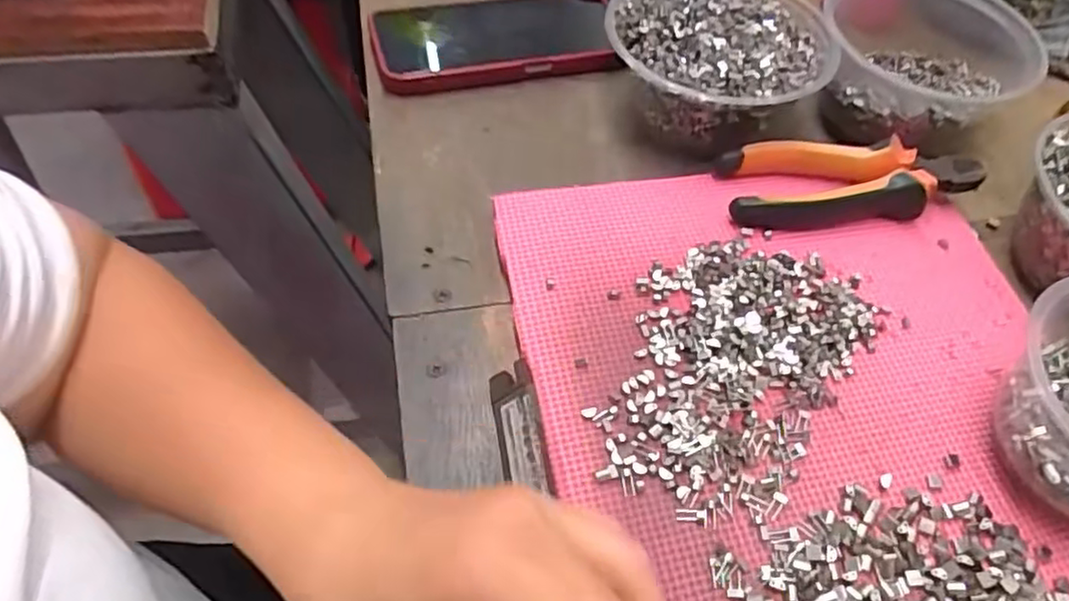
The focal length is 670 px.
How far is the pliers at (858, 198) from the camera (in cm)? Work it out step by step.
Opposite edges: (715, 176), (982, 164)
Real size across the line of sight ≈ 15.3 cm
Apparent size = √((982 - 715)² + (176 - 164)²) = 267 px
Depth = focal length · real size / apparent size = 670 · 15.3 / 267 = 38.4 cm
